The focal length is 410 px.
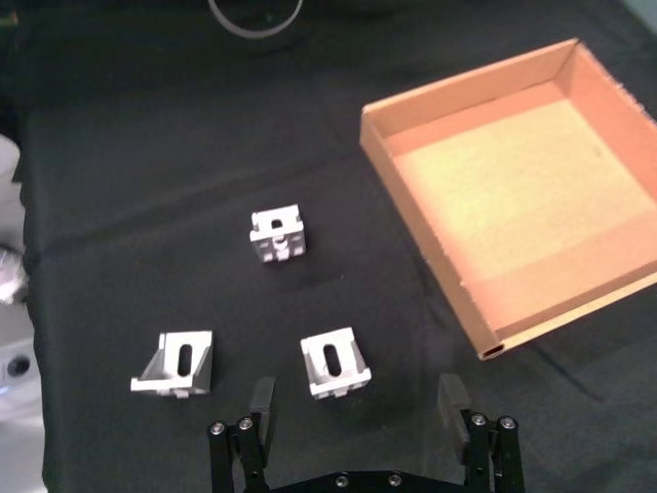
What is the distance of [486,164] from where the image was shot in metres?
0.33

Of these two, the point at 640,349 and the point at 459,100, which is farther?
the point at 459,100

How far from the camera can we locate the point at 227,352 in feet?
0.89

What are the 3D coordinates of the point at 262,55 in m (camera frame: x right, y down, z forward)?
(-0.062, -0.181, 0.381)

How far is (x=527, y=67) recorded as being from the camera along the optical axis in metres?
0.34

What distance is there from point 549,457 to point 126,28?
503 mm

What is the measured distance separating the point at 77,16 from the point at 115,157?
18.3 centimetres

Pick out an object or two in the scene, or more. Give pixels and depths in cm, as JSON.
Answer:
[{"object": "box", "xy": [513, 184], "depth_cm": 32.7}]

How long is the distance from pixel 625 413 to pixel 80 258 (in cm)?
39.1

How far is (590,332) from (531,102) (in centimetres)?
20.7

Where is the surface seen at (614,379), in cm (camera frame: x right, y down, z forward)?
(19.1, 8.8, 26.7)

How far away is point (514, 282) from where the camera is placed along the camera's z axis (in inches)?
11.50

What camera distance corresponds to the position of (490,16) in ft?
1.33

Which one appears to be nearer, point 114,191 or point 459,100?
point 114,191

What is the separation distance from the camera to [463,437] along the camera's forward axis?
130mm

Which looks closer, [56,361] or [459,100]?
[56,361]

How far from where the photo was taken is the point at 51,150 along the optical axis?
0.34m

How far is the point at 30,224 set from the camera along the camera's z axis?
31.4 cm
